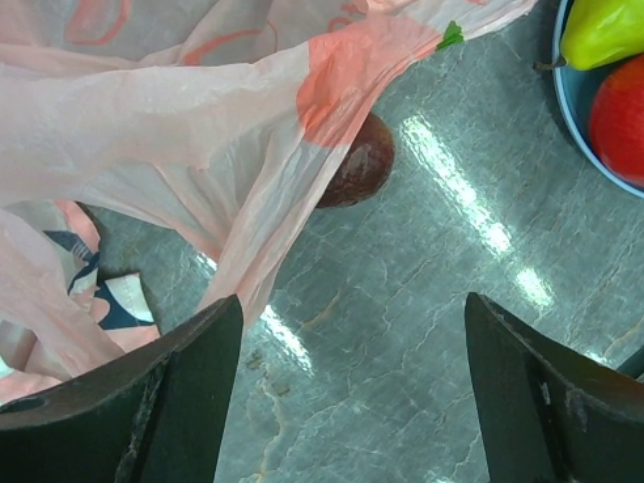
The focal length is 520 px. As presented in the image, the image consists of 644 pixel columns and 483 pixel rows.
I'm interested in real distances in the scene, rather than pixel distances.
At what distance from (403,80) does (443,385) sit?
206mm

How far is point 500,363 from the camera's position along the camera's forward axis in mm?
111

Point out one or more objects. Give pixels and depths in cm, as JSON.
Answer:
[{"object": "blue plate", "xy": [572, 125], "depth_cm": 30.4}]

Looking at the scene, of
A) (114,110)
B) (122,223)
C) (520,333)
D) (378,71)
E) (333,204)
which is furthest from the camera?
(122,223)

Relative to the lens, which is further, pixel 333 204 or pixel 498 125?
pixel 498 125

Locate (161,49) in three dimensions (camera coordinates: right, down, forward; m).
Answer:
(-0.092, -0.111, 0.303)

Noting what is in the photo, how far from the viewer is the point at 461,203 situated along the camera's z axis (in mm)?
334

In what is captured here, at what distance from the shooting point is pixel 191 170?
0.194m

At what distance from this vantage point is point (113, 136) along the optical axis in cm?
16.3

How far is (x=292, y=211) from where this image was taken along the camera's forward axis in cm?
19.3

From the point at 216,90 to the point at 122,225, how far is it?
17.6 cm

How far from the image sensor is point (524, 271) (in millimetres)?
345

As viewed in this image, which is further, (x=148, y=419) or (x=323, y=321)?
(x=323, y=321)

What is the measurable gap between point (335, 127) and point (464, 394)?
0.781ft

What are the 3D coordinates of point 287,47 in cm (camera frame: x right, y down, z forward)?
(-2.0, -11.6, 30.9)

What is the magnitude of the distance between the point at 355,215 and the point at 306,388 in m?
0.119

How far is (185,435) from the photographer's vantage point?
0.343ft

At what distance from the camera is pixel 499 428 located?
0.370 ft
